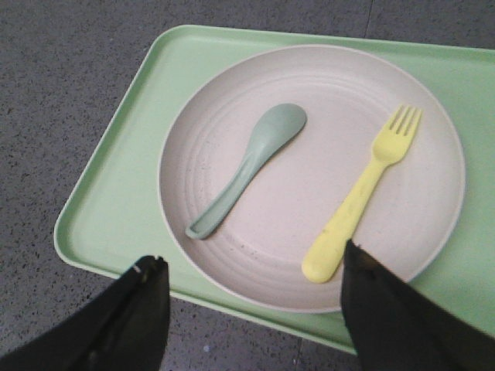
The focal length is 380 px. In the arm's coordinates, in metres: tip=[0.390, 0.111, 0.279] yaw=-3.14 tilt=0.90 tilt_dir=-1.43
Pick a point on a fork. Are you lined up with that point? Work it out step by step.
Fork: pixel (322, 259)
Spot straight below the gripper: (300, 346)
Error right in the picture ≈ 0.022 m
Error up in the picture ≈ 0.054 m
Picture right, in the arm's axes = (cos(yaw), sin(yaw)) = (cos(-3.14), sin(-3.14)) = (-1.000, -0.002)
Picture up, in the arm's axes = (-sin(yaw), cos(yaw)) = (0.002, -1.000)
Move = error right × picture right + error up × picture up = 0.022 × (-1.000, -0.002) + 0.054 × (0.002, -1.000) = (-0.022, -0.054) m
New position = tip + move = (0.390, 0.111) + (-0.022, -0.054) = (0.368, 0.057) m
Length of the move = √((-0.022)² + (-0.054)²) = 0.058 m
Lined up (within 0.02 m)? 0.058 ≥ 0.02, so no
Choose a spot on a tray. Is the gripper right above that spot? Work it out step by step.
Tray: pixel (110, 224)
Spot straight below the gripper: (300, 346)
Error right in the picture ≈ -0.149 m
Error up in the picture ≈ 0.098 m
Picture right, in the arm's axes = (cos(yaw), sin(yaw)) = (cos(-3.14), sin(-3.14)) = (-1.000, -0.002)
Picture up, in the arm's axes = (-sin(yaw), cos(yaw)) = (0.002, -1.000)
Move = error right × picture right + error up × picture up = -0.149 × (-1.000, -0.002) + 0.098 × (0.002, -1.000) = (0.149, -0.098) m
New position = tip + move = (0.390, 0.111) + (0.149, -0.098) = (0.539, 0.013) m
Length of the move = √(0.149² + (-0.098)²) = 0.178 m
Lined up (within 0.02 m)? 0.178 ≥ 0.02, so no
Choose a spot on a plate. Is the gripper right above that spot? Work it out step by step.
Plate: pixel (348, 89)
Spot straight below the gripper: (300, 346)
Error right in the picture ≈ 0.061 m
Error up in the picture ≈ 0.203 m
Picture right, in the arm's axes = (cos(yaw), sin(yaw)) = (cos(-3.14), sin(-3.14)) = (-1.000, -0.002)
Picture up, in the arm's axes = (-sin(yaw), cos(yaw)) = (0.002, -1.000)
Move = error right × picture right + error up × picture up = 0.061 × (-1.000, -0.002) + 0.203 × (0.002, -1.000) = (-0.061, -0.203) m
New position = tip + move = (0.390, 0.111) + (-0.061, -0.203) = (0.329, -0.092) m
Length of the move = √((-0.061)² + (-0.203)²) = 0.212 m
Lined up (within 0.02 m)? 0.212 ≥ 0.02, so no
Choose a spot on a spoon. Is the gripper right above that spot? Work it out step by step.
Spoon: pixel (284, 120)
Spot straight below the gripper: (300, 346)
Error right in the picture ≈ 0.004 m
Error up in the picture ≈ 0.172 m
Picture right, in the arm's axes = (cos(yaw), sin(yaw)) = (cos(-3.14), sin(-3.14)) = (-1.000, -0.002)
Picture up, in the arm's axes = (-sin(yaw), cos(yaw)) = (0.002, -1.000)
Move = error right × picture right + error up × picture up = 0.004 × (-1.000, -0.002) + 0.172 × (0.002, -1.000) = (-0.004, -0.172) m
New position = tip + move = (0.390, 0.111) + (-0.004, -0.172) = (0.386, -0.061) m
Length of the move = √((-0.004)² + (-0.172)²) = 0.172 m
Lined up (within 0.02 m)? 0.172 ≥ 0.02, so no
